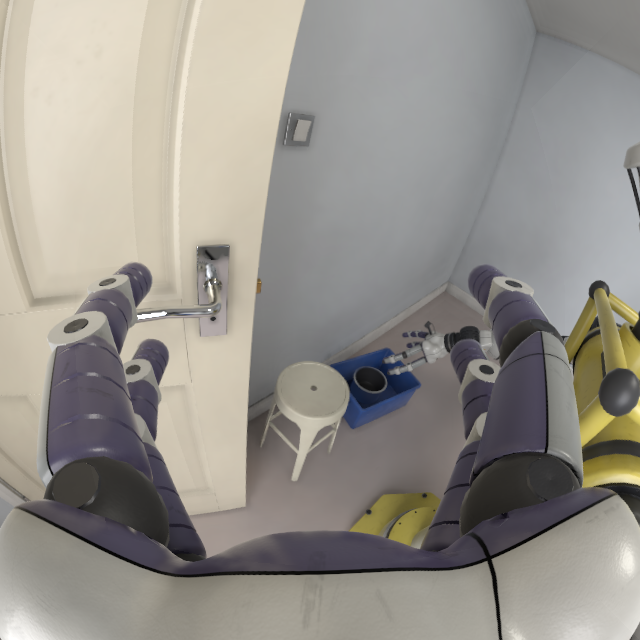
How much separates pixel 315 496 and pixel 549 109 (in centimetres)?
293.2

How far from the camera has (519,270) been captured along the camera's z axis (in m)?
2.220

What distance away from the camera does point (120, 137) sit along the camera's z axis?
23.9cm

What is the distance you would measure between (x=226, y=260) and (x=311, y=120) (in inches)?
20.95

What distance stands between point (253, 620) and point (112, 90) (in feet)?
1.232

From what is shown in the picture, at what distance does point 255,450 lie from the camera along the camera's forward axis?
125.4 centimetres

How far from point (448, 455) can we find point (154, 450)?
1600 millimetres

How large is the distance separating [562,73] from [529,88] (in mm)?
329

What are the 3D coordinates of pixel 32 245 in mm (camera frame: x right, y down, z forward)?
(-354, -92, 261)

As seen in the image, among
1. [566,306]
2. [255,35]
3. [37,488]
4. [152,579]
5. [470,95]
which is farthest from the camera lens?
[566,306]

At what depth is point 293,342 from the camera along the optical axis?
1.280 m

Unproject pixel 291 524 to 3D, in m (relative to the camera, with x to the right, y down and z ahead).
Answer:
(-0.110, 0.791, 1.027)

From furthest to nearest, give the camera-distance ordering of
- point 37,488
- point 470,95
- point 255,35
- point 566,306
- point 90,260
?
point 566,306 > point 470,95 > point 37,488 > point 90,260 > point 255,35

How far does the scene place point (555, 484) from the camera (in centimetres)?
4.5

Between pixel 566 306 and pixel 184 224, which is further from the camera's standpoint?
pixel 566 306

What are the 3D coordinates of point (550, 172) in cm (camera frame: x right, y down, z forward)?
(176.2, -112.7, 174.3)

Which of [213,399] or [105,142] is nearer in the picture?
[105,142]

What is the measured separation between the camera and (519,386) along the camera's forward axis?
7.7 cm

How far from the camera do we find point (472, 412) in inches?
6.06

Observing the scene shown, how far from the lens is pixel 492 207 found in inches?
86.60

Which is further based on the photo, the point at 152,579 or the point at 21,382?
the point at 21,382

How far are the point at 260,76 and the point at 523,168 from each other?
251.1cm

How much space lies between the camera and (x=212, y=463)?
0.718 metres
